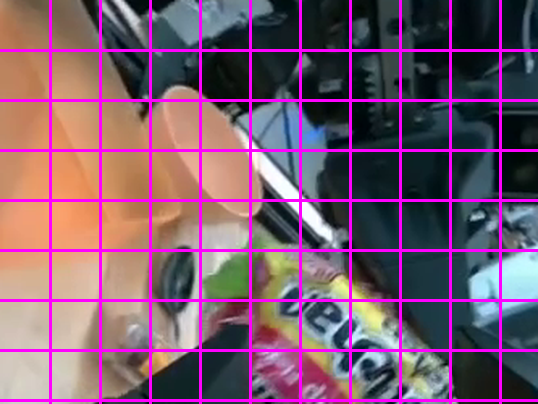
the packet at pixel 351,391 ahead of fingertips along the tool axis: 24 millimetres
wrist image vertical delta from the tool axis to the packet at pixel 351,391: Down 28 millimetres
